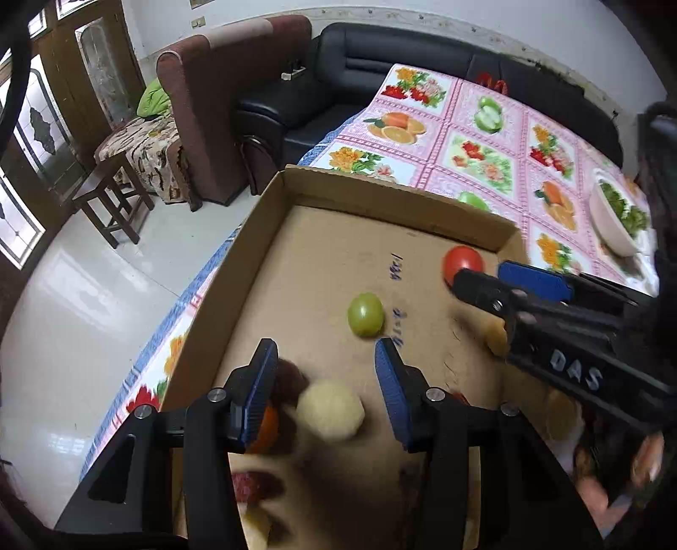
Need depth of the point at (x=361, y=63) from the camera. [centimeters] No need to be exact.
Answer: 99
The point at (x=546, y=319) to the point at (x=399, y=216), how far? [centimeters] No need to be exact.
Answer: 15
The point at (x=546, y=319) or the point at (x=488, y=228), farther from camera?
Answer: point at (x=488, y=228)
Camera distance of the point at (x=325, y=101)? [centimeters] No need to be exact.
Answer: 107
